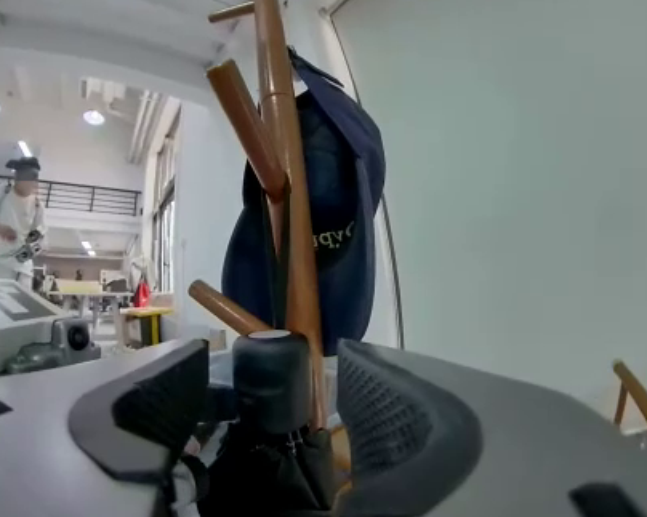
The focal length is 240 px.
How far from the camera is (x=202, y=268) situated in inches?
79.17

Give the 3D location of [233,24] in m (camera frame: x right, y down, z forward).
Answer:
(-0.612, -1.823, 1.272)

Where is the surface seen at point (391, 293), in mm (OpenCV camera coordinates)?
(279, 145, 1017)

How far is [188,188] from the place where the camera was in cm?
229.0

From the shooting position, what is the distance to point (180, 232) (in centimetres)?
248.9

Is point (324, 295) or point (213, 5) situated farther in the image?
point (213, 5)

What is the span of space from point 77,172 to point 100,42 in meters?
4.409

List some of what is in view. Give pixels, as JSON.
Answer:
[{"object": "person", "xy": [13, 231]}]

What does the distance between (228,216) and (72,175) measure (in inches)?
201.01

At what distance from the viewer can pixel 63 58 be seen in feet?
2.375

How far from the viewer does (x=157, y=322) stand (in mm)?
2180

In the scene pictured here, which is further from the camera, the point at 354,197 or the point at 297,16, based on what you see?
the point at 297,16

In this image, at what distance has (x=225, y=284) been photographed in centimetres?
21.2

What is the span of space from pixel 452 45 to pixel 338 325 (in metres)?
1.185

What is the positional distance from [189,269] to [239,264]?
238.5 cm

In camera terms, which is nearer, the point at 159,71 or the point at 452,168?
the point at 452,168

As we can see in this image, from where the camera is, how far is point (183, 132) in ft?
7.969

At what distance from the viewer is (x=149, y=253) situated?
4031mm
